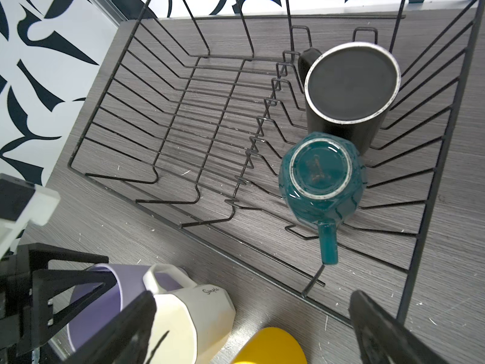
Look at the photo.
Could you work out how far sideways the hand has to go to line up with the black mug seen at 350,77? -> right: 8.7 cm
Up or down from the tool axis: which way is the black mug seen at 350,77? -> up
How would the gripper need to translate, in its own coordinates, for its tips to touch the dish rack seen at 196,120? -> left: 11.7 cm, up: 1.3 cm and forward: 34.1 cm
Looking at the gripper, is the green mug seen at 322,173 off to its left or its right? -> right
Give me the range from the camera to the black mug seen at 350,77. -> 19.0 cm
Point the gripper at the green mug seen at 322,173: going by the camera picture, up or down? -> up
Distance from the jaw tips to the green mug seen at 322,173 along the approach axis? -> 8.3 cm
